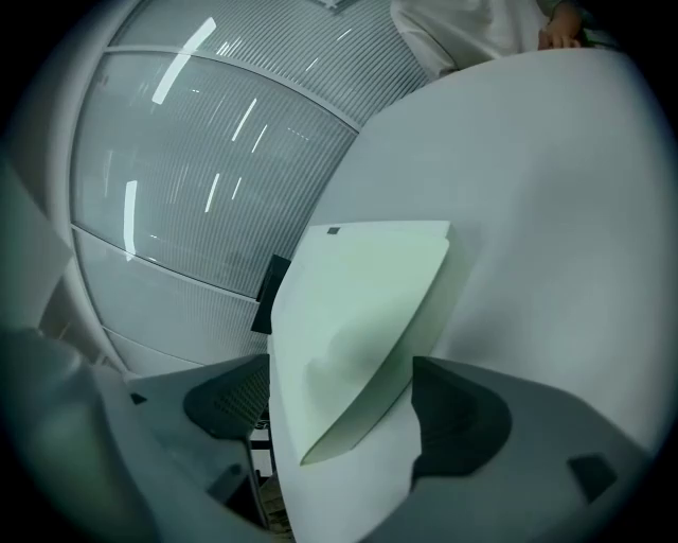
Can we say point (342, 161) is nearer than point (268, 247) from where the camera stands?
Yes

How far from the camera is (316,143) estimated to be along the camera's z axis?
530mm

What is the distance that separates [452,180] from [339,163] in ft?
1.945

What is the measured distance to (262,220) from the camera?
0.645m

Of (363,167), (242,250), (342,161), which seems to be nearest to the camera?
(363,167)

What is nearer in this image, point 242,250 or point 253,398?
point 253,398

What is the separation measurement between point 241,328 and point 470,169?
1.250 meters

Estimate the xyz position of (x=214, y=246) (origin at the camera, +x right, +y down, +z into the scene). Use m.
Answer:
(-0.598, -0.125, 0.640)

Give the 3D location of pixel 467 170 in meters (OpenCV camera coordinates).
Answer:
(0.130, -0.105, 0.121)

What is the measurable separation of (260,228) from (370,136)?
0.567m

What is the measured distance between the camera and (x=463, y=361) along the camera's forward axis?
8.4 cm

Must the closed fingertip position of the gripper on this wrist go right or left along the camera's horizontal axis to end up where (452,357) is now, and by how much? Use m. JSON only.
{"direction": "right", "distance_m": 0.085}

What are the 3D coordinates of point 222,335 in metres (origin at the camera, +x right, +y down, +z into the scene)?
(-0.830, 0.443, 0.939)

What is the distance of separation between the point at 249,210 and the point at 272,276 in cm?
36.4

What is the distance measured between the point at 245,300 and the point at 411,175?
3.198 feet

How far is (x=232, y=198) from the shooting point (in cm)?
55.9

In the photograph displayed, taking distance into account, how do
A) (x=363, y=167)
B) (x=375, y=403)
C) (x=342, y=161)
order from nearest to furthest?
(x=375, y=403) → (x=363, y=167) → (x=342, y=161)

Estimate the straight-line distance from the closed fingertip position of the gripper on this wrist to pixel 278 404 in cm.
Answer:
35.0

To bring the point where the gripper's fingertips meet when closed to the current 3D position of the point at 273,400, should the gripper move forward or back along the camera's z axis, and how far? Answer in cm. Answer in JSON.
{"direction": "forward", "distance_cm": 22.2}

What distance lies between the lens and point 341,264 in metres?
0.169

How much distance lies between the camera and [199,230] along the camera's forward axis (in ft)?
1.896

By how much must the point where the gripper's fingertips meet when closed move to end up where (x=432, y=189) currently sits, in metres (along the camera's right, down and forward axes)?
(0.111, -0.148, 0.049)

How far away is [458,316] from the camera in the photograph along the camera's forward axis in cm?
9.9

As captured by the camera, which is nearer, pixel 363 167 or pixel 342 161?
pixel 363 167

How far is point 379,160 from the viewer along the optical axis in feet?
0.953

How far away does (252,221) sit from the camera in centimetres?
63.4

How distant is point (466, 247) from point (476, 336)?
6.9 cm
